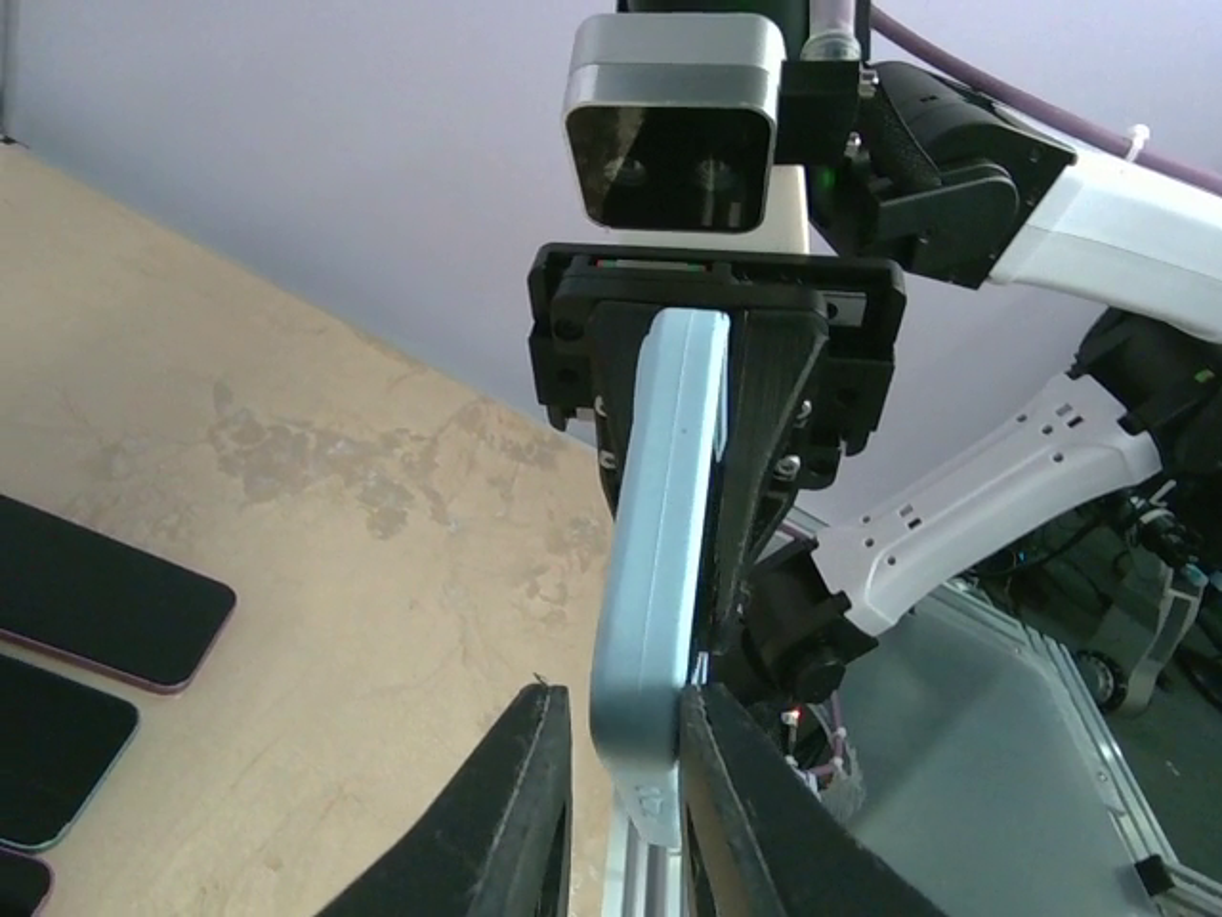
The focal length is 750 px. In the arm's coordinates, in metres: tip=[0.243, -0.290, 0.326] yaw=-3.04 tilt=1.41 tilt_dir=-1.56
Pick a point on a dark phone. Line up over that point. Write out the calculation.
Dark phone: pixel (31, 887)
Going straight down, the gripper lands at: (623, 725)
Offset right in the picture ≈ -0.101 m
Offset up in the picture ≈ 0.079 m, after correcting for the viewing angle (in raw pixels, the point is below the landing spot)
Picture right, in the arm's axes = (cos(yaw), sin(yaw)) = (cos(-3.04), sin(-3.04)) = (-0.995, -0.101)
Picture up, in the arm's axes = (-sin(yaw), cos(yaw)) = (0.101, -0.995)
Move = offset right * picture right + offset up * picture up = -0.101 * (-0.995, -0.101) + 0.079 * (0.101, -0.995) = (0.108, -0.068) m
Goal = tip + move = (0.243, -0.290) + (0.108, -0.068) = (0.351, -0.358) m
Distance to move = sqrt(0.108^2 + (-0.068)^2) = 0.128 m
Lined up already (within 0.02 m)? 0.128 >= 0.02, so no
